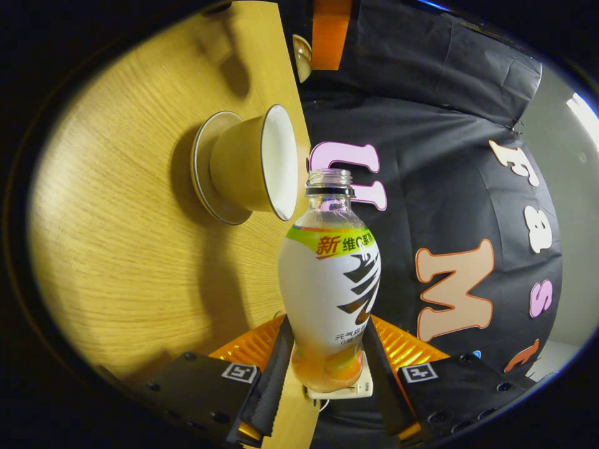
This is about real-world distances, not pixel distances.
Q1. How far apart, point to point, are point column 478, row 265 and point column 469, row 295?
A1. 132 mm

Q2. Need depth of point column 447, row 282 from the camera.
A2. 531 mm

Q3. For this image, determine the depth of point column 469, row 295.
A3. 478 mm

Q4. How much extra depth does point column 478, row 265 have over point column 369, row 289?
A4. 403 mm

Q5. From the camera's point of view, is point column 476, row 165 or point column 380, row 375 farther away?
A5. point column 476, row 165

